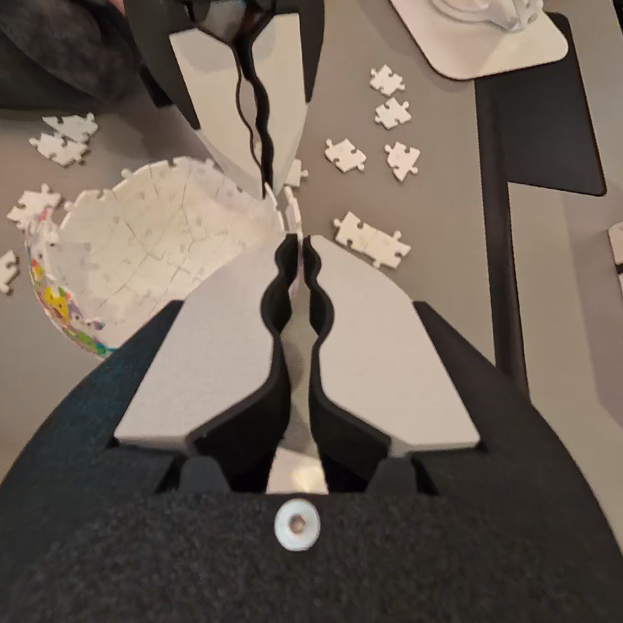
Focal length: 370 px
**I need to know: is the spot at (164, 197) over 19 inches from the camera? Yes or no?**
No

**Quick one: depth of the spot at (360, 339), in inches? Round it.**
3 inches

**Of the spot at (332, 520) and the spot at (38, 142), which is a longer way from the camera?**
The spot at (38, 142)

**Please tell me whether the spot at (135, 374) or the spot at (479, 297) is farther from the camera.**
The spot at (479, 297)

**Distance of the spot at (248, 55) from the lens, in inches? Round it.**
6 inches

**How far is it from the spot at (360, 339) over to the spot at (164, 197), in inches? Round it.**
8 inches

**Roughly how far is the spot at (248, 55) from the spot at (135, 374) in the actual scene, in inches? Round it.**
6 inches

